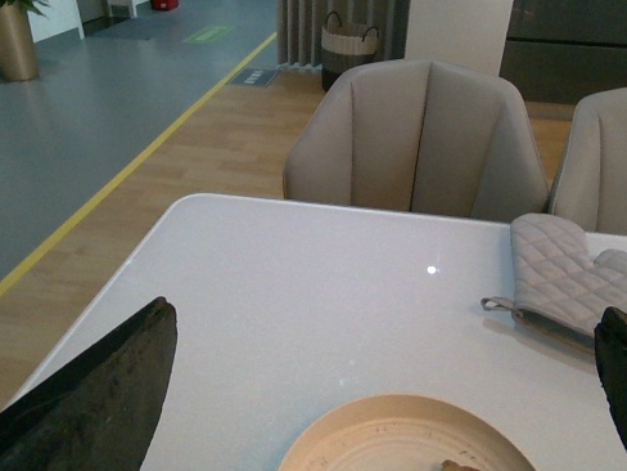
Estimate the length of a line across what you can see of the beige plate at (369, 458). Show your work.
Real size ≈ 19.6 cm
Edges: (287, 454), (522, 454)
Size in the image = 522 − 287 = 235 px
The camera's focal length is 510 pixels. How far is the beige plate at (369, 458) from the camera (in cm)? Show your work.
Depth = focal length × real size ÷ size in the image = 510 × 19.6 ÷ 235 = 42.5 cm
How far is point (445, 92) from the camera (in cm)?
87.9
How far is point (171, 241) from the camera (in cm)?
74.9
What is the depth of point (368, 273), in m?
0.69
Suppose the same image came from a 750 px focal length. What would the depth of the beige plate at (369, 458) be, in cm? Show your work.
Depth = focal length × real size ÷ size in the image = 750 × 19.6 ÷ 235 = 62.6 cm
